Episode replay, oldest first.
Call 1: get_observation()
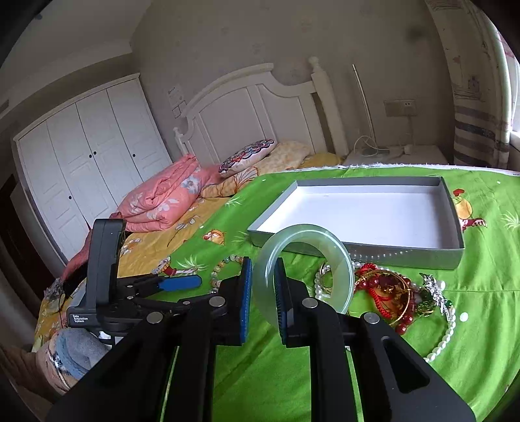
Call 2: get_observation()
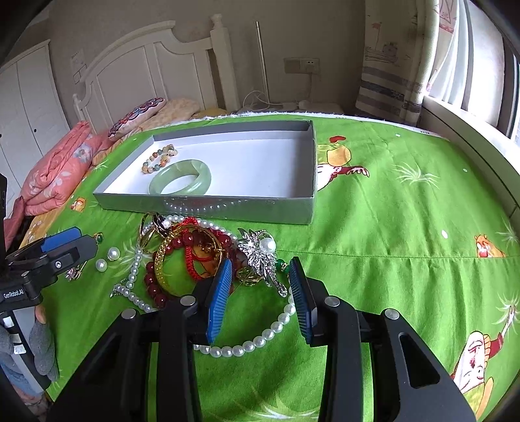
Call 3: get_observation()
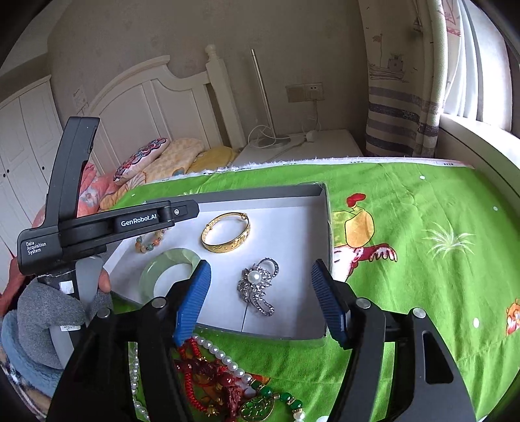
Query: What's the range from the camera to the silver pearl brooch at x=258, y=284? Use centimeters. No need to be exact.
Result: 17 centimetres
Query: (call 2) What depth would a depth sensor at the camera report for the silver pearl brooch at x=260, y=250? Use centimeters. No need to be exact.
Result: 13 centimetres
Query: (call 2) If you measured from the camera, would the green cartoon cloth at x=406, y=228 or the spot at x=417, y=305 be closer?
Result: the spot at x=417, y=305
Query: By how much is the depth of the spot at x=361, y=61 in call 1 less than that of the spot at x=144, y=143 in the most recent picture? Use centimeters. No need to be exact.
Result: 41 centimetres
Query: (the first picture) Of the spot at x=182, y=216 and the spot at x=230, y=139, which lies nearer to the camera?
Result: the spot at x=182, y=216
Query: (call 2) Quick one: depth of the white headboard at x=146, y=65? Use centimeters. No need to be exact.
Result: 80 centimetres
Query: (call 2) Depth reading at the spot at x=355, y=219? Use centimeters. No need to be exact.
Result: 17 centimetres
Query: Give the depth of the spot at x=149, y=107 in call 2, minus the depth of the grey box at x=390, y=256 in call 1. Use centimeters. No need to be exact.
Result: 61 centimetres
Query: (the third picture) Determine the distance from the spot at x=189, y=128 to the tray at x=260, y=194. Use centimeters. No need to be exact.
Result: 96 centimetres
